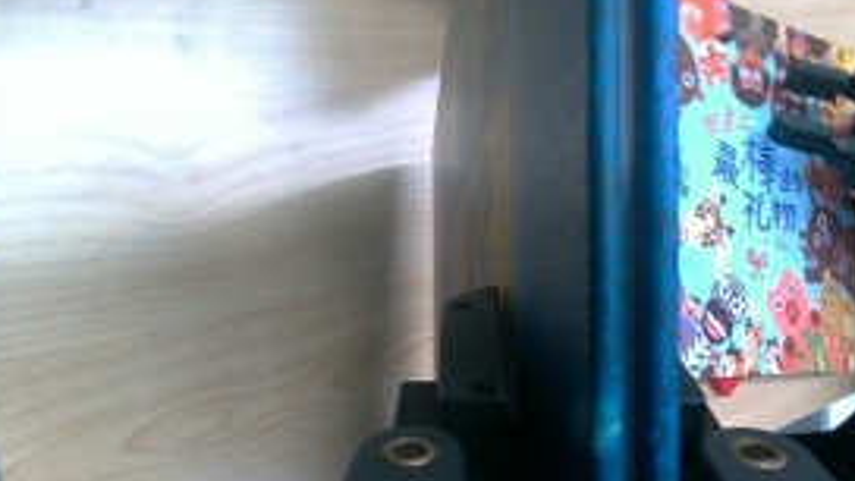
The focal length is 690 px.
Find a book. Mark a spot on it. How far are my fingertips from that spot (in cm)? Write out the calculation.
Where the fingertips would meet: pixel (529, 381), depth ≈ 11.4 cm
Book: pixel (768, 227), depth ≈ 49.1 cm
Ahead = object depth - fingertip depth = 49.1 - 11.4 = 37.7 cm
Right of the fingertips ≈ 20.5 cm
Down from the fingertips ≈ -8.6 cm
Straight-line distance = √(ahead² + right² + down²) = √(37.7² + 20.5² + (-8.6)²) = 43.8 cm
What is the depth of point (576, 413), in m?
0.069
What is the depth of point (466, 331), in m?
0.105
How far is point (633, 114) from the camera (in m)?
0.064
